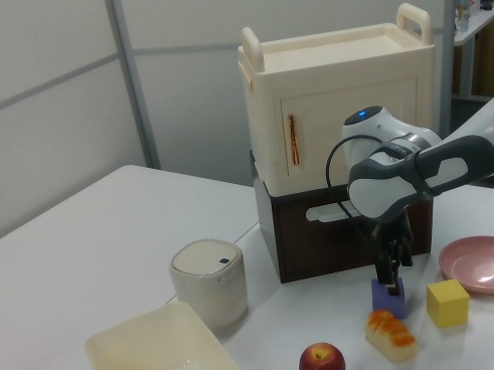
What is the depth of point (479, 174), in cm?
78.1
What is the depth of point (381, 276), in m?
1.10
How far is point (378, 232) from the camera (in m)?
1.08
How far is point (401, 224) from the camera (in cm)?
107.6
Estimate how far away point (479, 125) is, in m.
0.77
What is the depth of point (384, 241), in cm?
109.0
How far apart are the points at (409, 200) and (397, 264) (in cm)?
26.1
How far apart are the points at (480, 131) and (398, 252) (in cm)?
38.2
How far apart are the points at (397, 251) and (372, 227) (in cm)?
6.8
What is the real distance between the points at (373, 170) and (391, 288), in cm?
30.8
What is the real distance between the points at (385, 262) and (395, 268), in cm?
4.1
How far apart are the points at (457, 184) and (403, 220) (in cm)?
27.5
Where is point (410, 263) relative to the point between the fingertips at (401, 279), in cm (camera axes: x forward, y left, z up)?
2.6, -2.2, 2.8
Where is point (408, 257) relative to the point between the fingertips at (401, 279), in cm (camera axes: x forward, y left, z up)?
1.9, -1.7, 4.0
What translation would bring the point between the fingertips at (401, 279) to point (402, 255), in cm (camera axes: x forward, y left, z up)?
2.2, -0.6, 4.4
